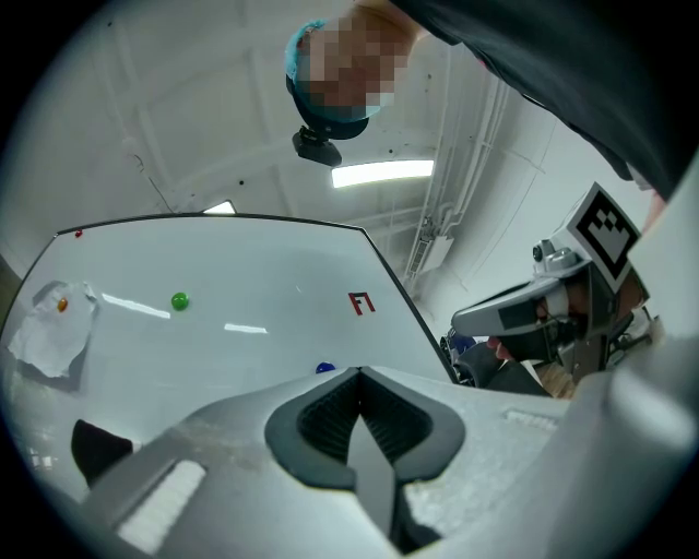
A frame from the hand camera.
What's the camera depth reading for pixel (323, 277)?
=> Approx. 0.36m
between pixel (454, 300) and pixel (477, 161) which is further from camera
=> Pixel (454, 300)
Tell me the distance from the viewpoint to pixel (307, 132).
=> Approx. 0.24m
